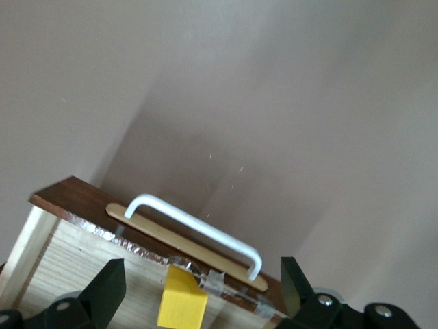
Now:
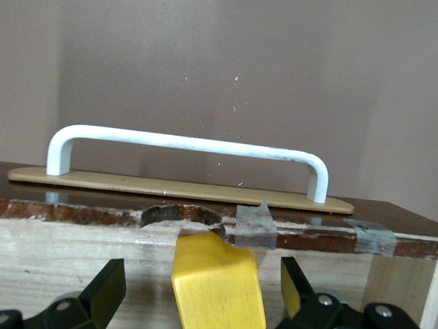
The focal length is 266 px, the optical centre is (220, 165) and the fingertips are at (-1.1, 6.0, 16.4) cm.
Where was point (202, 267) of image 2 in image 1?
[181, 290]
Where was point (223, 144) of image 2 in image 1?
[216, 232]
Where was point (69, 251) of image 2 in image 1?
[108, 248]
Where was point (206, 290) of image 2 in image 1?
[178, 302]
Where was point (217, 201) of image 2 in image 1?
[202, 262]
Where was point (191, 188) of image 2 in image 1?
[192, 248]
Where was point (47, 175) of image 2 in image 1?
[124, 216]
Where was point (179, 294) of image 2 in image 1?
[164, 298]
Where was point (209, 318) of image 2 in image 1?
[173, 315]
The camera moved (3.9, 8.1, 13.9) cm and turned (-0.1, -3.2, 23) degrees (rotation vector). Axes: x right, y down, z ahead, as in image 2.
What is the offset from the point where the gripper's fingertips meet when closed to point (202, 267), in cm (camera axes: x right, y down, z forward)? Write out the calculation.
Match in image 1: (181, 290)
Lens distortion: small
Without the rotation = (181, 290) rotated by (0.1, 3.2, -23) degrees = (247, 292)
Shift in x = 247 - 202 = 45 px
Pixels from centre = 247 - 220 = 27 px
Depth = (focal length * move right - pixels from centre * move ahead) / shift = (266 * 3.9 - 27 * 13.9) / 45 = (1037.4 - 375.3) / 45 = 662.1 / 45 = 14.7 cm
Right of the camera = (x - centre x) * depth / focal length = (202 - 220) * 14.7 / 266 = -1.0 cm
Down from the camera = (y - centre y) * depth / focal length = (267 - 165) * 14.7 / 266 = 5.6 cm
From the fingertips = (right, down, depth) - fingertips = (-1.0, 5.6, 14.7) - (-1.1, 6.0, 16.4) = (0.1, -0.4, -1.7) cm
Would the fingertips close on that exact spot? yes
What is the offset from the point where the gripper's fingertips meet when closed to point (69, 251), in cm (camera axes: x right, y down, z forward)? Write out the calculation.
Match in image 1: (108, 248)
Lens distortion: small
Without the rotation = (108, 248) rotated by (0.1, 3.2, -23) degrees = (165, 280)
Shift in x = 165 - 69 = 96 px
Pixels from centre = 165 - 220 = -55 px
Depth = (focal length * move right - pixels from centre * move ahead) / shift = (266 * 3.9 - (-55) * 13.9) / 96 = (1037.4 - (-764.5)) / 96 = 1801.9 / 96 = 18.8 cm
Right of the camera ~ -10.8 cm
Down from the camera ~ 6.2 cm
From the fingertips = (right, down, depth) - fingertips = (-10.8, 6.2, 18.8) - (-1.1, 6.0, 16.4) = (-9.7, 0.2, 2.4) cm
Would the fingertips close on that exact spot? no
